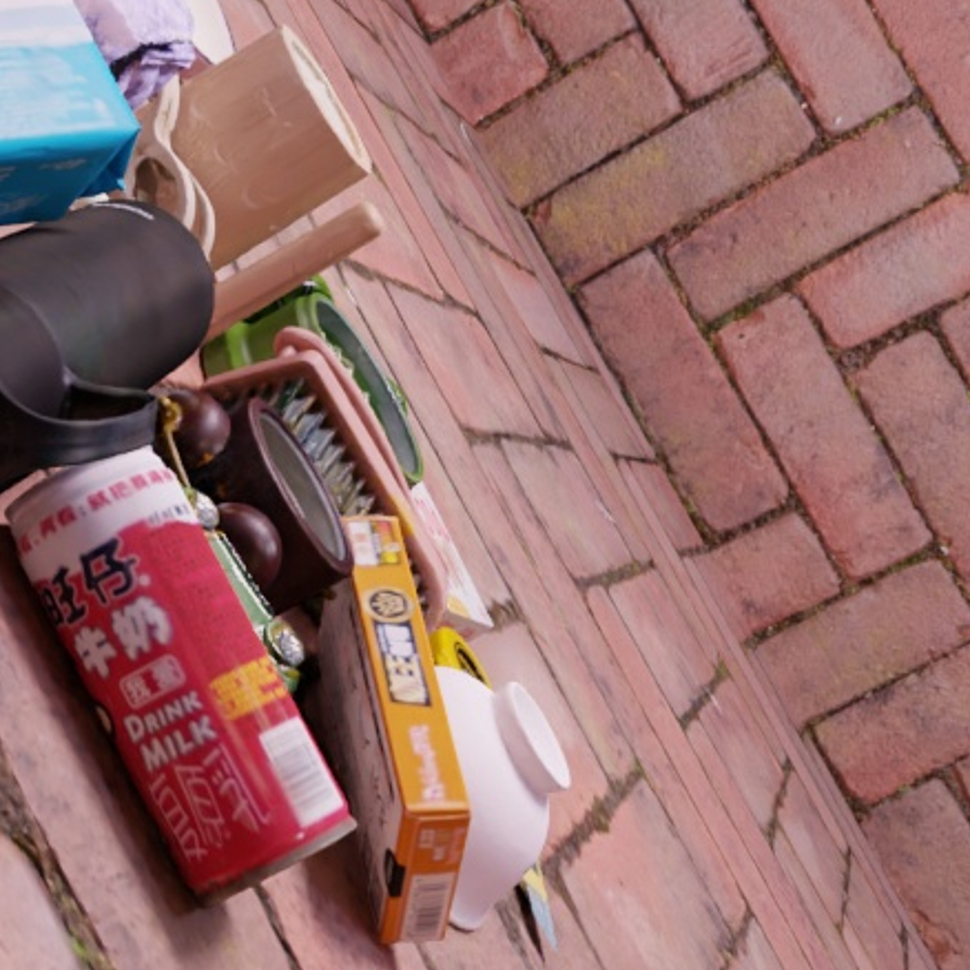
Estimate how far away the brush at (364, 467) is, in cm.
85.2
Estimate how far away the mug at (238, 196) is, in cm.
92.8
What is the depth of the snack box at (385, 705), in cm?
76.3
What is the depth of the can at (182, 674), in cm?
60.6
